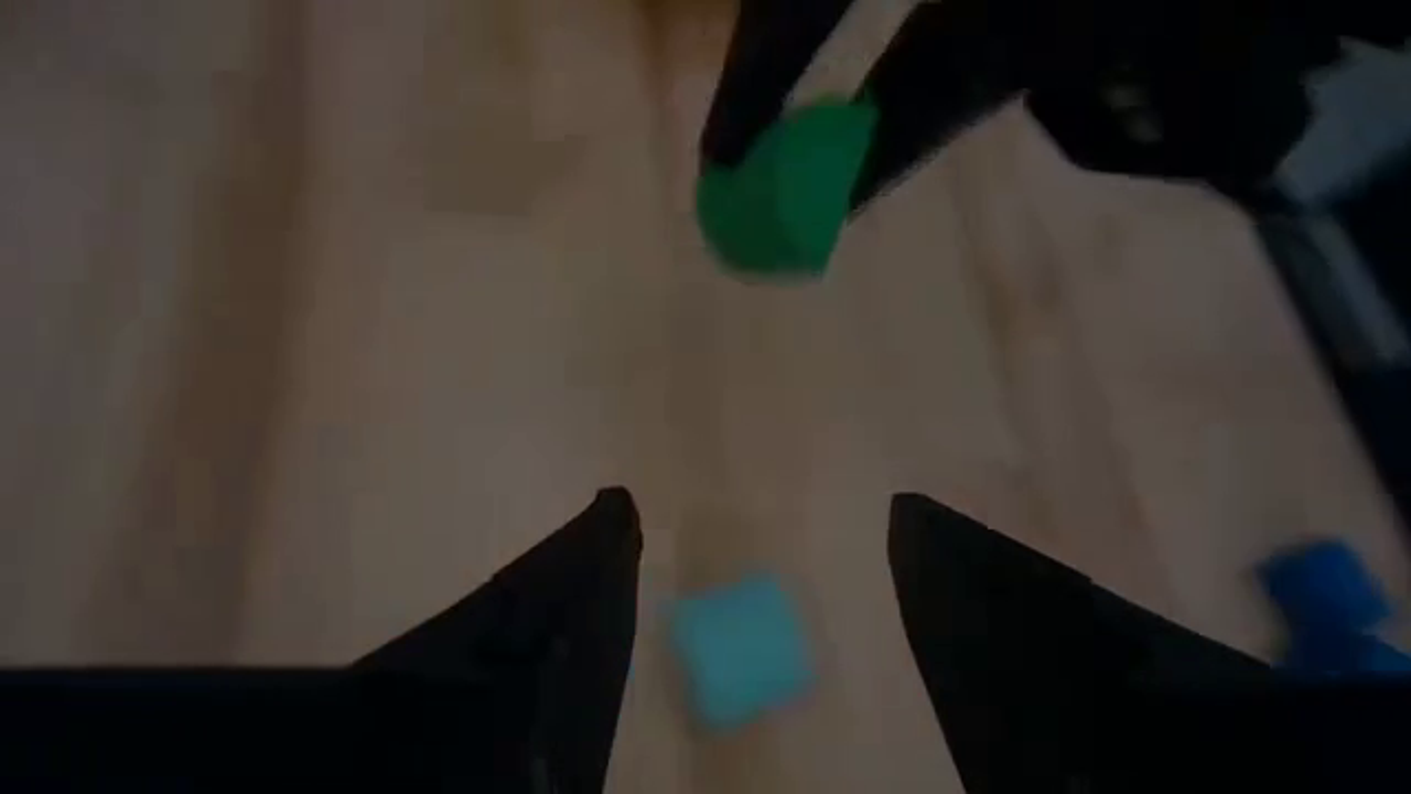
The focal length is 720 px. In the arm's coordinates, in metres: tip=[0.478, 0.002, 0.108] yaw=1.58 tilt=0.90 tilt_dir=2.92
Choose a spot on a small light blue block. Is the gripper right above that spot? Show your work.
Small light blue block: at (737, 629)
Spot straight below the gripper: (649, 652)
Error right in the picture ≈ 0.019 m
Error up in the picture ≈ 0.004 m
Picture right, in the arm's axes = (cos(yaw), sin(yaw)) = (cos(1.58), sin(1.58)) = (-0.009, 1.000)
Picture up, in the arm's axes = (-sin(yaw), cos(yaw)) = (-1.000, -0.009)
Move = error right × picture right + error up × picture up = 0.019 × (-0.009, 1.000) + 0.004 × (-1.000, -0.009) = (-0.004, 0.019) m
New position = tip + move = (0.478, 0.002) + (-0.004, 0.019) = (0.474, 0.021) m
Length of the move = √((-0.004)² + 0.019²) = 0.019 m
Lined up (within 0.02 m)? 0.019 < 0.02, so yes
